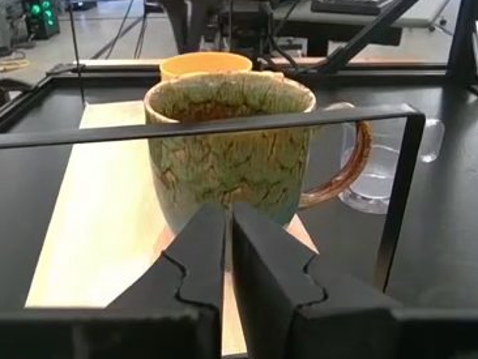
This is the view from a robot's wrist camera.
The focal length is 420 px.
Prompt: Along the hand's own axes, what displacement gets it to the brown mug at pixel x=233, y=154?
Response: right 1.3cm / down 2.1cm / forward 10.6cm

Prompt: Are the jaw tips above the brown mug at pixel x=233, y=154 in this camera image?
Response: nope

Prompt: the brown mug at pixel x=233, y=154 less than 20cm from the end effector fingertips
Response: yep

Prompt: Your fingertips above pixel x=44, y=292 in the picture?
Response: yep

